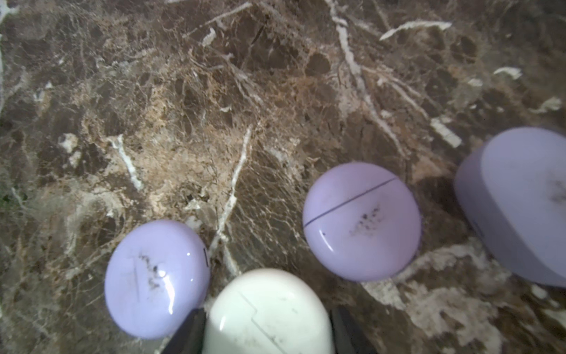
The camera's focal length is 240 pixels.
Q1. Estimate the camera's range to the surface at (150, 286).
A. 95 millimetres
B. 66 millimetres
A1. A

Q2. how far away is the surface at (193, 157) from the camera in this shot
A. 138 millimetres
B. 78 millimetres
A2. A

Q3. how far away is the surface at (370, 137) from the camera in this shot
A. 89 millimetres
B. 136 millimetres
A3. B

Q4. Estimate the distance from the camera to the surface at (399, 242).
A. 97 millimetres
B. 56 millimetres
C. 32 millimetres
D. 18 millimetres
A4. A

